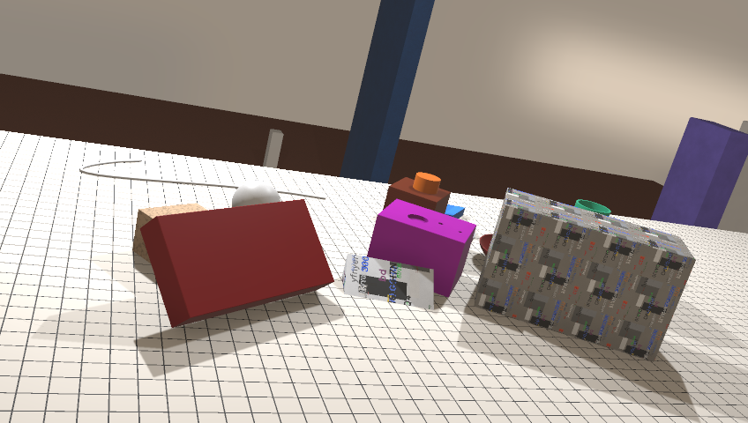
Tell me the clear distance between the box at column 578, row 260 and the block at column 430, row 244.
2.1 cm

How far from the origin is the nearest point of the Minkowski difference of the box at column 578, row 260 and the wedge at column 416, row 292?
5.0 cm

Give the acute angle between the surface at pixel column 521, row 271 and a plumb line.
0 deg

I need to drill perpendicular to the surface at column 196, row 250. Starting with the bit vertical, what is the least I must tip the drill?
45 deg

